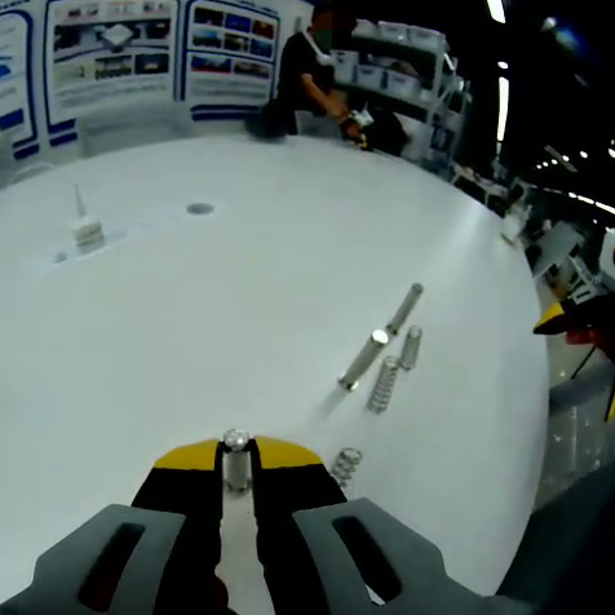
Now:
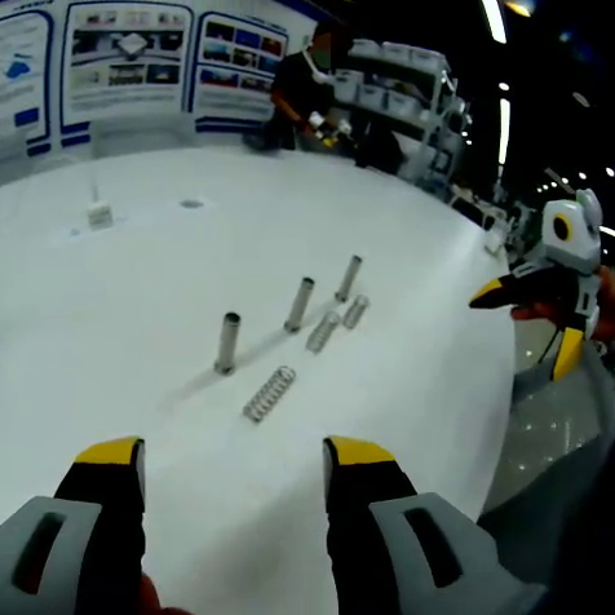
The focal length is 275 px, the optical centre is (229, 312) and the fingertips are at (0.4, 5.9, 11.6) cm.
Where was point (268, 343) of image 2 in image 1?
[320, 410]
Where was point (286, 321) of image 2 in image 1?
[340, 377]
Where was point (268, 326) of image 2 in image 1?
[318, 384]
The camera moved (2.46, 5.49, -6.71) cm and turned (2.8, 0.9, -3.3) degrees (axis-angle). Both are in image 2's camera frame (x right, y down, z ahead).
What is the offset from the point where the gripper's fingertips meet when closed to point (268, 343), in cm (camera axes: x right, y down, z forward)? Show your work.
Match in image 1: (320, 410)
Lens distortion: too large to triangulate
Depth by eye: about 24.6 cm
Right of the camera = (x - centre x) * depth / focal length = (268 - 229) * 24.6 / 275 = 3.5 cm
Down from the camera = (y - centre y) * depth / focal length = (343 - 312) * 24.6 / 275 = 2.8 cm
Offset = (right, down, depth) - fingertips = (3.5, 2.8, 24.6) - (0.4, 5.9, 11.6) = (3.1, -3.1, 13.0) cm
Between the fingers? no
